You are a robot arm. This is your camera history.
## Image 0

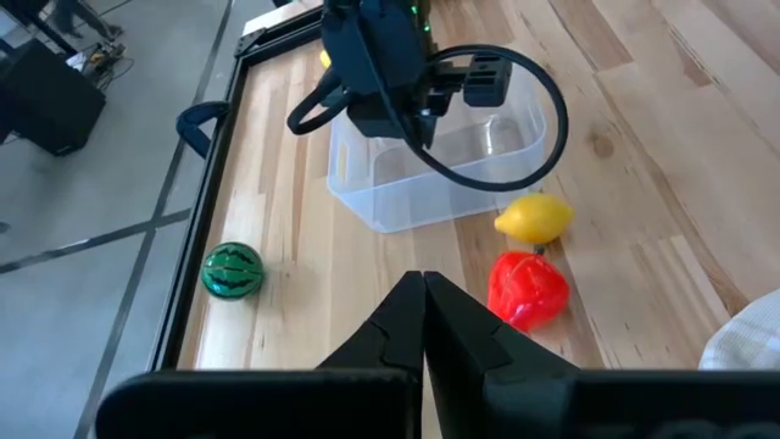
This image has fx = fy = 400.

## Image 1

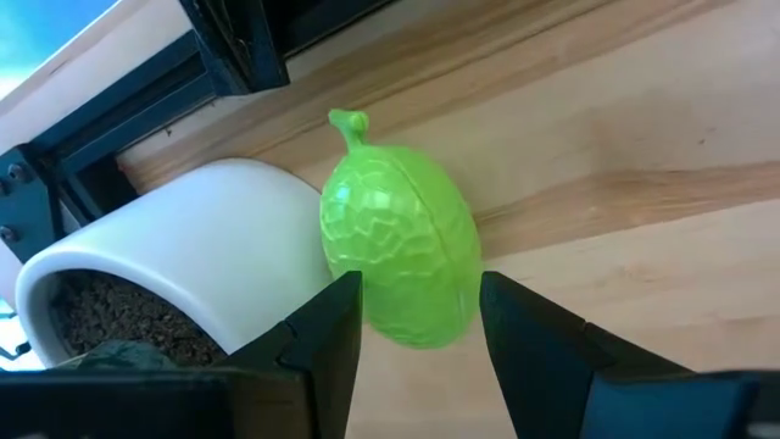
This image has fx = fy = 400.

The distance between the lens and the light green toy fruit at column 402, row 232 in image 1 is 4.4 inches.
